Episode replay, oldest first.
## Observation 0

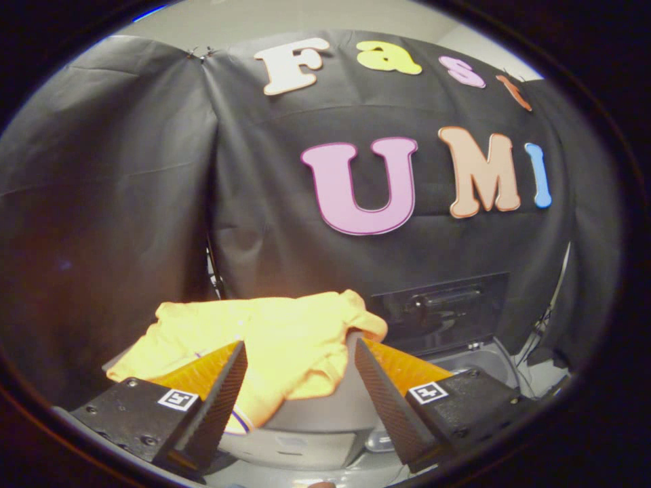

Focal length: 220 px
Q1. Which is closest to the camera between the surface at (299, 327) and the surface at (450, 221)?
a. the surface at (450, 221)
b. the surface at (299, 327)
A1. b

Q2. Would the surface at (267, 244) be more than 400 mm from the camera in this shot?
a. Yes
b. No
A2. a

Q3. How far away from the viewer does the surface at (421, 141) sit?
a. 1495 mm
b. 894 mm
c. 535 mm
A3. c

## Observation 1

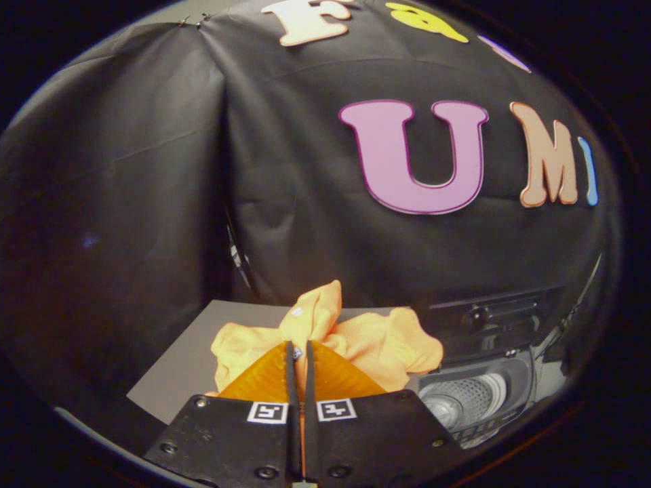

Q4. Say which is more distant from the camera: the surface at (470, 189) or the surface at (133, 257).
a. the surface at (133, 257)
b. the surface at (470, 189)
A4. b

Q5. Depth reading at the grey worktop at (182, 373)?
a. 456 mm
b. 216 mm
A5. b

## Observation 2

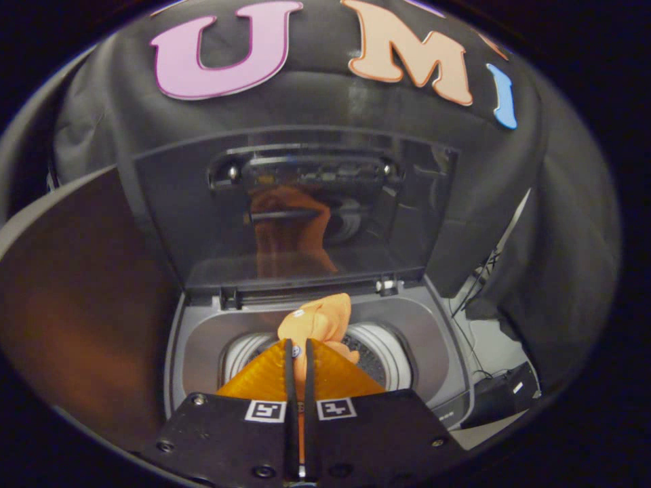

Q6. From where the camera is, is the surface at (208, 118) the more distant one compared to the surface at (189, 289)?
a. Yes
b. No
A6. a

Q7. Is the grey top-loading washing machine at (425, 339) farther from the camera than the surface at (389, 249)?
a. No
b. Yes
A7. a

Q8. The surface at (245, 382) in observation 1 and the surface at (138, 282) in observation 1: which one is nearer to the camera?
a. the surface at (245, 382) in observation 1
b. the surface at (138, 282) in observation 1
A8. a

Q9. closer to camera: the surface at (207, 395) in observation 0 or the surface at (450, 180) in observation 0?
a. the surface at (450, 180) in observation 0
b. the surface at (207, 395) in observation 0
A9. b

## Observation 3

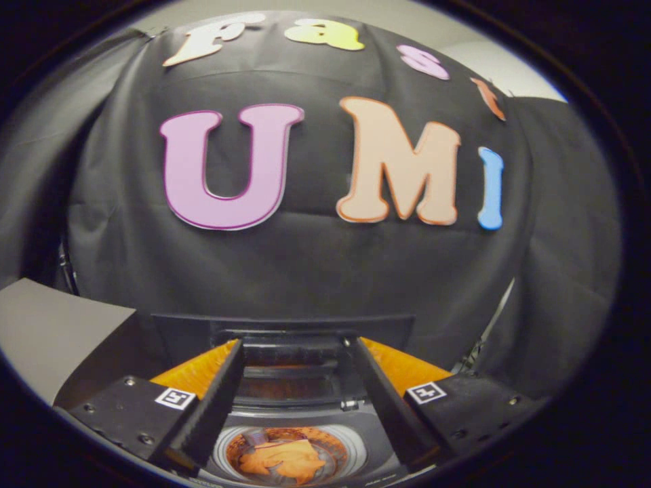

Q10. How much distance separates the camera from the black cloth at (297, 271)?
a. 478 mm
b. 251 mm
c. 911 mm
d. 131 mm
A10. a

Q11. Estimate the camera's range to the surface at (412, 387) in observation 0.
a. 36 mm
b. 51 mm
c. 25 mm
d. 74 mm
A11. d

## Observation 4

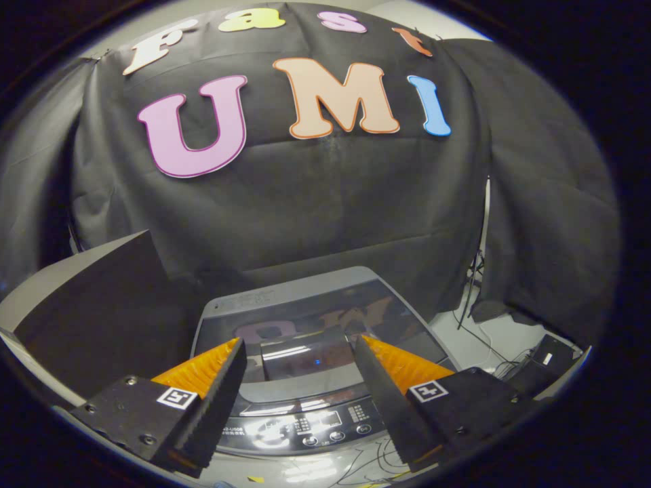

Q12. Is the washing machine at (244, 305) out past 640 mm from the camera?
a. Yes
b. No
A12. b

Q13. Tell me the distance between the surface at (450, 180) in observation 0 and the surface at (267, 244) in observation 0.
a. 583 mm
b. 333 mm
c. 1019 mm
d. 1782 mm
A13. a

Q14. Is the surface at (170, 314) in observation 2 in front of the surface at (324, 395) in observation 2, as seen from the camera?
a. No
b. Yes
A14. a

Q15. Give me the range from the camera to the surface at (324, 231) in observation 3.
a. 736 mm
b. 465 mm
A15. b

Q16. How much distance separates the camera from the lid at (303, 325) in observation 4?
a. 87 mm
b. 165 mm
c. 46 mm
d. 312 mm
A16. d

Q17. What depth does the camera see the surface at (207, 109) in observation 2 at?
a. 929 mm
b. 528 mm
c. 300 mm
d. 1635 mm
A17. c

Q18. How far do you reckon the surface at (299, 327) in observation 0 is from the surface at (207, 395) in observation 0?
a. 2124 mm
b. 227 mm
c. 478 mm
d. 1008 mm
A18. b

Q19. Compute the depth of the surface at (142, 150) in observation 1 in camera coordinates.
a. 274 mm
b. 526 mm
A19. a

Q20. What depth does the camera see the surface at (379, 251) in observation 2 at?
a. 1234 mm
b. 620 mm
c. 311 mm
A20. c

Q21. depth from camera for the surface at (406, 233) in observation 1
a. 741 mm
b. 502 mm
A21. b

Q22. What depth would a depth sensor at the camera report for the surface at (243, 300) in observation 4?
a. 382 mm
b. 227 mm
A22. a

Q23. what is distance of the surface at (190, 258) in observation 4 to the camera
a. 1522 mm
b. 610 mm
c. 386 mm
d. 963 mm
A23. c

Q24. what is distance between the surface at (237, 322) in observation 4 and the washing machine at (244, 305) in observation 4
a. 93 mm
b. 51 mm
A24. b

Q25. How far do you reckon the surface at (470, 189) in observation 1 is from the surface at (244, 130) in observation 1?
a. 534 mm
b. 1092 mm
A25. a

